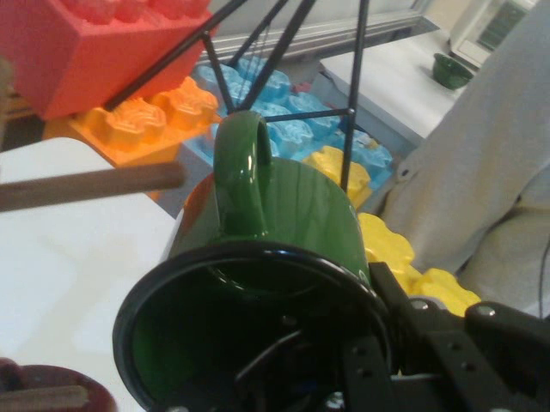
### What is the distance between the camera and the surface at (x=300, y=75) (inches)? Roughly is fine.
72 inches

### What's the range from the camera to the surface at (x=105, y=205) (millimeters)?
581 millimeters

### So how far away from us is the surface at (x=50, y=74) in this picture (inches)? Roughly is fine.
28 inches

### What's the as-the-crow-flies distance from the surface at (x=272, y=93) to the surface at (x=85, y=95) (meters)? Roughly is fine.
0.56 meters

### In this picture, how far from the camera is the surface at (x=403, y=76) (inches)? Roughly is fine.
66 inches

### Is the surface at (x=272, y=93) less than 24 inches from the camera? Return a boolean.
False

